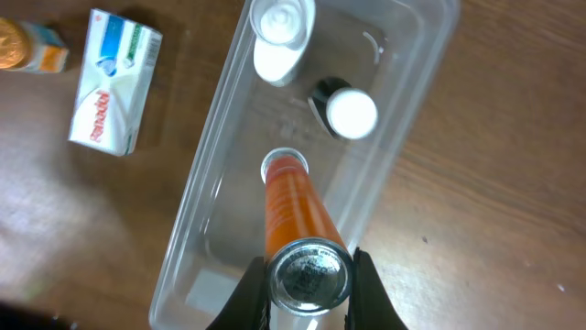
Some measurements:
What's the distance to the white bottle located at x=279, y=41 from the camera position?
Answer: 16.6 cm
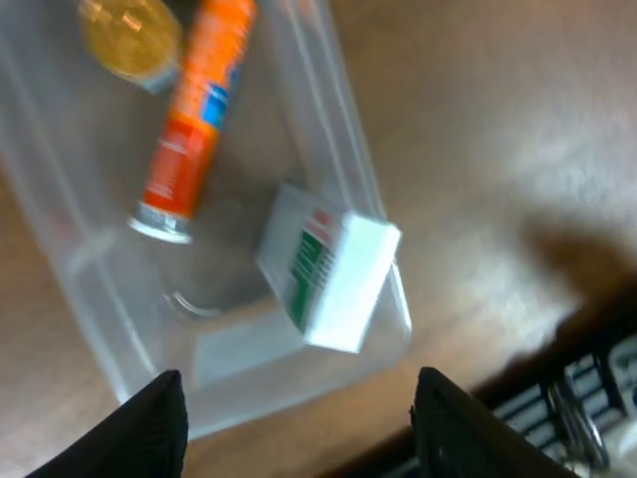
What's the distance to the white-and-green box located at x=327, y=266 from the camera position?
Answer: 16.1 cm
